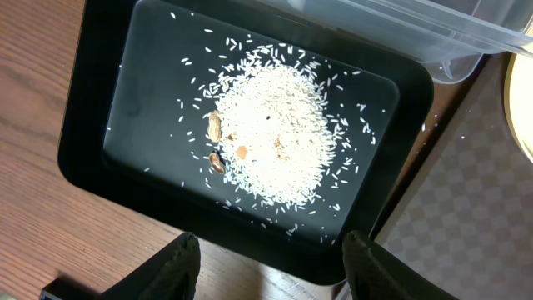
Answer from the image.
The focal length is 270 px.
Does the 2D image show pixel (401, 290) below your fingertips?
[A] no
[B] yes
[B] yes
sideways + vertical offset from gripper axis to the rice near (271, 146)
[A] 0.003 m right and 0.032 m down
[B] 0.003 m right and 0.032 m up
[A] 0.003 m right and 0.032 m down
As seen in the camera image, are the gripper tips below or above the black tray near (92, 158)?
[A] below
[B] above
[A] below
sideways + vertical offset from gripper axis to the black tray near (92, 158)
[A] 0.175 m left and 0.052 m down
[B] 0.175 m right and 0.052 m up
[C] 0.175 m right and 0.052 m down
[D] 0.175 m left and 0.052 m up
[A] 0.175 m left and 0.052 m down
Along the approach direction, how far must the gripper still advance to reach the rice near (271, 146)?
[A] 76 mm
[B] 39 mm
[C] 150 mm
[C] 150 mm
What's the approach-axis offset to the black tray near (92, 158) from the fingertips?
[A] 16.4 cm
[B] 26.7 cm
[A] 16.4 cm
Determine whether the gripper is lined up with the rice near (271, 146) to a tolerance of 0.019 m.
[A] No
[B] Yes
[A] No
